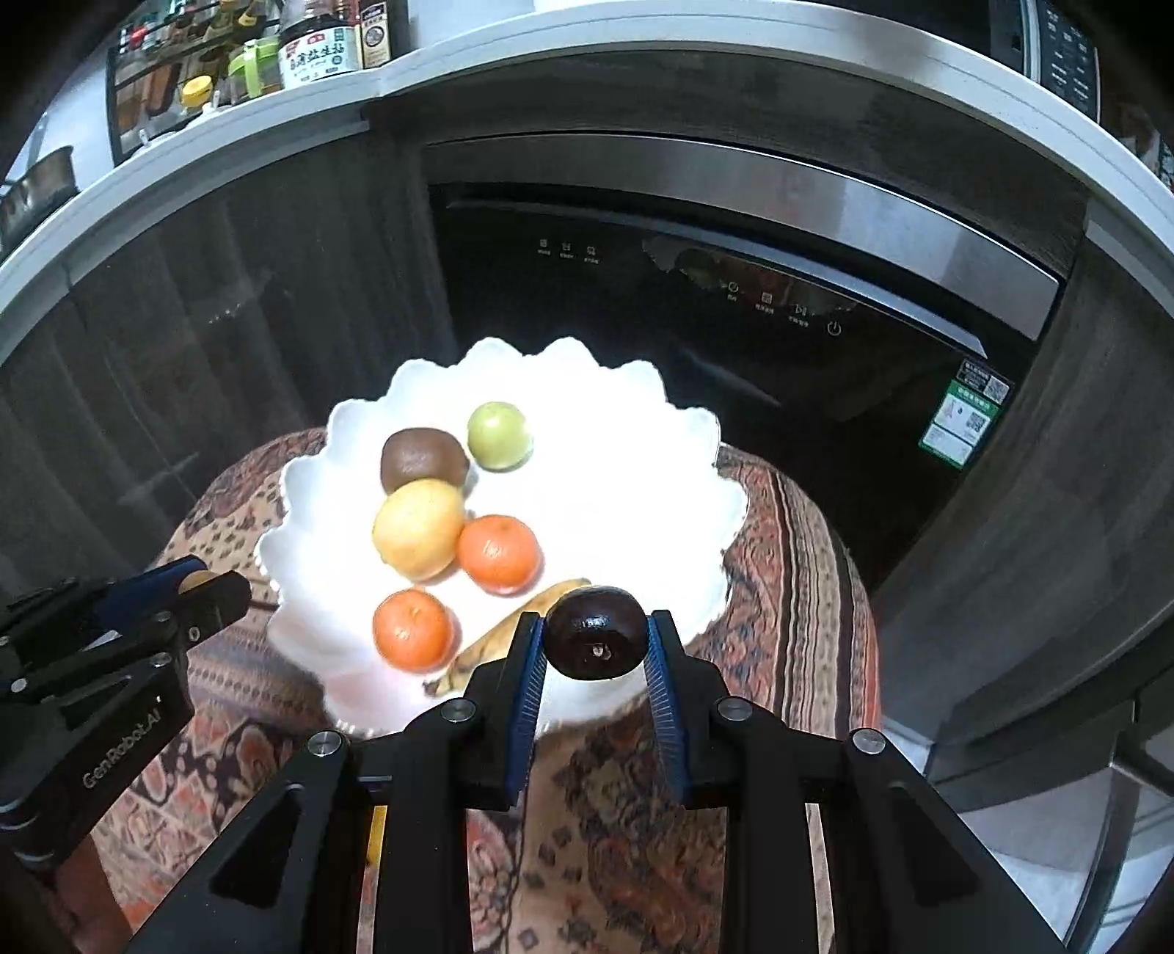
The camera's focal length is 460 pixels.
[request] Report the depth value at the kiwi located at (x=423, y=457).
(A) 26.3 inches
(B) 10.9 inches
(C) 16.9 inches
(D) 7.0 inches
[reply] B
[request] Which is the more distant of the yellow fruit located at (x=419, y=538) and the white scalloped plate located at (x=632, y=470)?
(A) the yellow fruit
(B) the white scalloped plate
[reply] B
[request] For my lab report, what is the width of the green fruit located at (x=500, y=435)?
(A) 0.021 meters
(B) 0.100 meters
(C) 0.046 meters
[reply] C
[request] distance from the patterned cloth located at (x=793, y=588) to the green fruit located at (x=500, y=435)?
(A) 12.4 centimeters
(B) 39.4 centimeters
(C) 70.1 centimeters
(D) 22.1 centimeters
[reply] D
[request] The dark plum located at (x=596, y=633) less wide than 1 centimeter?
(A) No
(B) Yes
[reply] A
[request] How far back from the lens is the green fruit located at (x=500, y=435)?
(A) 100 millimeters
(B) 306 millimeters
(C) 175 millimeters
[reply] B
